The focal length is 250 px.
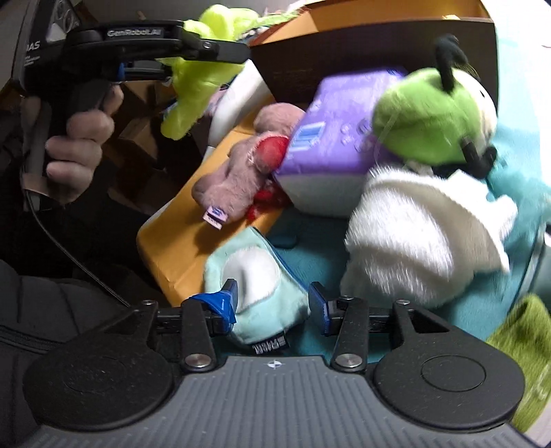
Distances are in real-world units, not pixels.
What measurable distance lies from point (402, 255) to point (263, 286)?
0.248ft

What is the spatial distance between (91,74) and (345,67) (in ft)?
0.809

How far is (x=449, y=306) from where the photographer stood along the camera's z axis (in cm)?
13.5

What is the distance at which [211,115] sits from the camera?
548 mm

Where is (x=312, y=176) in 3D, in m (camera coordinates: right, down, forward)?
(0.027, -0.034, 0.181)

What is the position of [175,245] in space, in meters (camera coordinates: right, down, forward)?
(-0.122, 0.027, 0.299)

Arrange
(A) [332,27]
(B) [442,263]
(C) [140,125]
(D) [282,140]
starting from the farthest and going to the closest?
(C) [140,125], (A) [332,27], (D) [282,140], (B) [442,263]

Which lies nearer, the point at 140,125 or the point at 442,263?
the point at 442,263

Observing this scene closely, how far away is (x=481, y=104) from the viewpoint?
116mm

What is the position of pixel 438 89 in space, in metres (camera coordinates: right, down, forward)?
(0.093, -0.077, 0.110)

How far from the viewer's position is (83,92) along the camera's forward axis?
0.419 feet

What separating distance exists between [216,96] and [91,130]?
520 millimetres

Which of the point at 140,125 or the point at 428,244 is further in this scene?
the point at 140,125

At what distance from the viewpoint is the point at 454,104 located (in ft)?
0.355

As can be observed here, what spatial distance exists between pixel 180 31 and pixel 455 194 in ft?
0.579

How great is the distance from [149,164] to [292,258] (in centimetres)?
126.3

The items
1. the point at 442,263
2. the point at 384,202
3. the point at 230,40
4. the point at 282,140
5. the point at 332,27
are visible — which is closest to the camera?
the point at 442,263

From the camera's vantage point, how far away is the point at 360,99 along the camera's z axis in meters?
0.188

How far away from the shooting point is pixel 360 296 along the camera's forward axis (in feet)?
0.460

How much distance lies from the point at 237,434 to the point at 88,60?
0.194 metres

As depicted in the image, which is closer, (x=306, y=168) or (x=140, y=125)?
(x=306, y=168)

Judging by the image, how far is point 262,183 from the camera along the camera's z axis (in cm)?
24.7

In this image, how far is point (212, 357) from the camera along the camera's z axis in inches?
2.28
